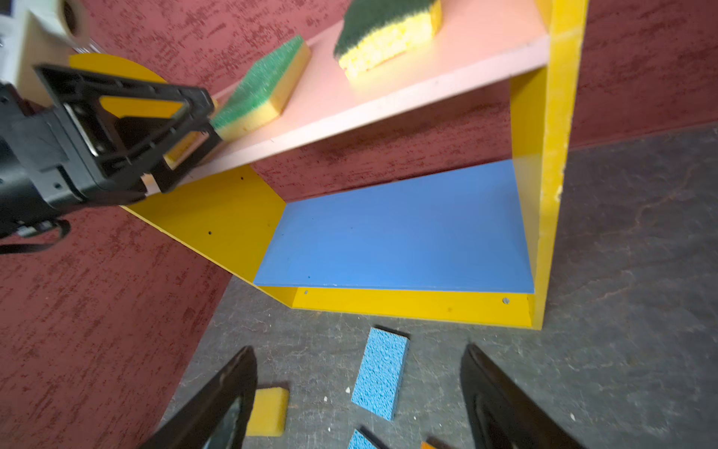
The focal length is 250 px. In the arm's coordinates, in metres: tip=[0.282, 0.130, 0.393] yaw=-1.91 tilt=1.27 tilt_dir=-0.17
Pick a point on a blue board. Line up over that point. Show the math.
Blue board: pixel (427, 232)
Where the gripper would land: (485, 441)
Gap right in the image ≈ 0.012 m (measured parallel to the ground, though from here the point appears left of the landing spot)
Gap up in the image ≈ 0.226 m
Image right, in the arm's axes = (cos(yaw), sin(yaw)) = (cos(-1.91), sin(-1.91)) = (-0.333, -0.943)
Image up, in the arm's axes = (-sin(yaw), cos(yaw)) = (0.943, -0.333)
Move = gap right × image right + gap up × image up = 0.012 × (-0.333, -0.943) + 0.226 × (0.943, -0.333) = (0.209, -0.087) m
New position = tip + move = (0.282, 0.130) + (0.209, -0.087) = (0.491, 0.043) m
Length of the move = √(0.209² + (-0.087)²) = 0.226 m
Lined up to begin with (within 0.02 m)? 0.226 ≥ 0.02, so no
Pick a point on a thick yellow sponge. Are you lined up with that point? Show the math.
Thick yellow sponge: pixel (255, 105)
Where the gripper would land: (485, 441)
Gap right in the image ≈ -0.063 m
Gap up in the image ≈ 0.177 m
Image right, in the arm's axes = (cos(yaw), sin(yaw)) = (cos(-1.91), sin(-1.91)) = (-0.333, -0.943)
Image up, in the arm's axes = (-sin(yaw), cos(yaw)) = (0.943, -0.333)
Move = gap right × image right + gap up × image up = -0.063 × (-0.333, -0.943) + 0.177 × (0.943, -0.333) = (0.188, 0.000) m
New position = tip + move = (0.282, 0.130) + (0.188, 0.000) = (0.470, 0.130) m
Length of the move = √(0.188² + 0.000²) = 0.188 m
Lined up (within 0.02 m)? 0.188 ≥ 0.02, so no
